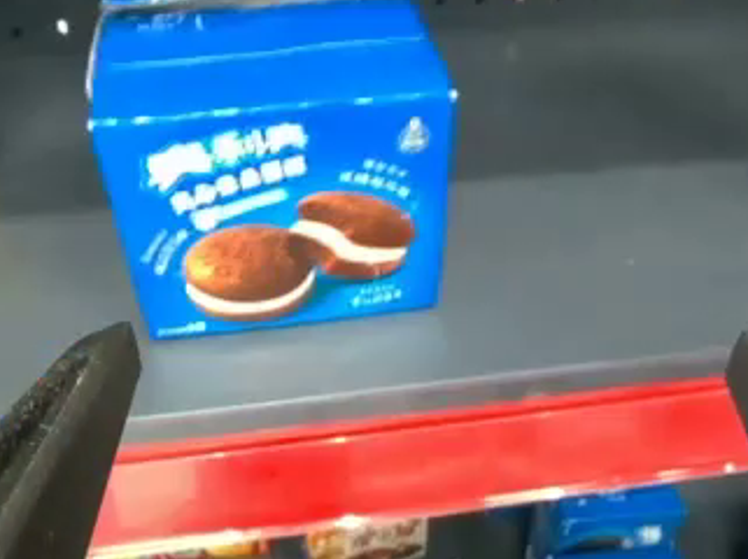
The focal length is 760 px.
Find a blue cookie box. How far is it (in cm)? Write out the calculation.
Location: (297, 94)
Opposite edges: (102, 179), (449, 154)
Apparent size = sqrt((449 - 102)^2 + (179 - 154)^2) = 348 px
Actual size ≈ 10.8 cm
Distance from the camera = focal length * actual size / apparent size = 760 * 10.8 / 348 = 23.6 cm
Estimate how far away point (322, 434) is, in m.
0.26
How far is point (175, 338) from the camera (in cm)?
28.5
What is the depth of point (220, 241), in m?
0.26
